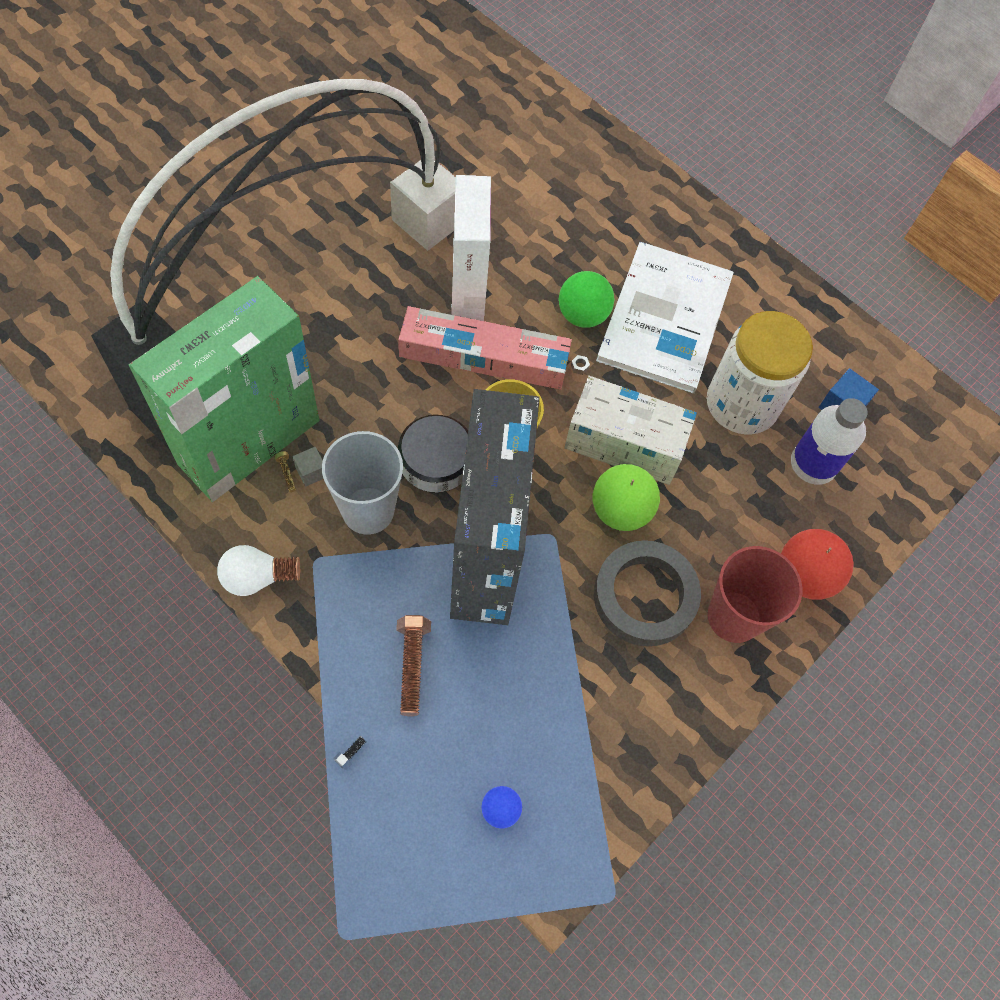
### How long would a straight line from the ball seen at <586, 299> to the book seen at <665, 317> be?
11 centimeters

### What is the true 3D distance from the bulb seen at <253, 570> to the spot at pixel <994, 552>?
159 centimeters

### The spot at pixel <462, 361> — depth?
125 centimeters

### Can you tell how far the spot at pixel <463, 807> is from the camera?
106 centimeters

### Depth check: is the bulb seen at <253, 570> in front of the book seen at <665, 317> from the camera's point of view?
yes

### Give me the range from the camera to the box seen at <484, 347>.
123 centimeters

